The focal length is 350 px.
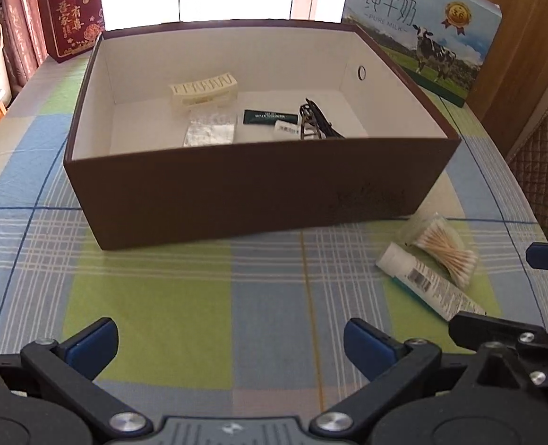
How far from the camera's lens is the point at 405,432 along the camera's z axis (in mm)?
54

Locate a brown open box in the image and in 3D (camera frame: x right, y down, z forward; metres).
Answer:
[238,200], at (-0.029, -0.018, 0.290)

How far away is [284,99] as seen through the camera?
480 mm

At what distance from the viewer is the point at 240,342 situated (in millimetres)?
277

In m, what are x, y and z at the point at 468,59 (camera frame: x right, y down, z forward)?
(0.346, -0.282, 0.499)

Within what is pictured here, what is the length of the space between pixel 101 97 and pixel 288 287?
289mm

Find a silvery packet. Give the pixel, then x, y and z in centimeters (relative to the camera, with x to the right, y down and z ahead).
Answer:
(209, 130), at (-7.2, -10.5, 38.5)

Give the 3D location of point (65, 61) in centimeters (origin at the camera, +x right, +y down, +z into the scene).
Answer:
(-36.1, -29.6, 50.2)

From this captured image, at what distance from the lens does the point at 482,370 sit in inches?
3.00

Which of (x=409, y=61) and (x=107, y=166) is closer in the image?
(x=107, y=166)

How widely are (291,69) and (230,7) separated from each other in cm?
125.5

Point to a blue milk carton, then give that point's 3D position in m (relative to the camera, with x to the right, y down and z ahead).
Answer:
(423, 25), at (0.267, -0.339, 0.503)

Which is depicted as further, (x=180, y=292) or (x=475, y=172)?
(x=475, y=172)

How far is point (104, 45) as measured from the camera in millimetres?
357

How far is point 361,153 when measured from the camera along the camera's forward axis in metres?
0.279

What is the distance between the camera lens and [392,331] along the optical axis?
301mm

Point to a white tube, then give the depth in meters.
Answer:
[425, 279], 0.314 meters

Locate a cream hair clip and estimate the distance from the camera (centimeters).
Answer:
(204, 88), 40.6 centimeters

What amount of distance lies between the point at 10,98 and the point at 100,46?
1398 mm

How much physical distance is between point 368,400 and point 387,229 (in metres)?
0.324

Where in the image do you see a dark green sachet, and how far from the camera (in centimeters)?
[270, 117], 43.7 centimeters

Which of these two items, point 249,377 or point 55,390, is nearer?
point 55,390

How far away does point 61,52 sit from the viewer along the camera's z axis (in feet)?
1.586
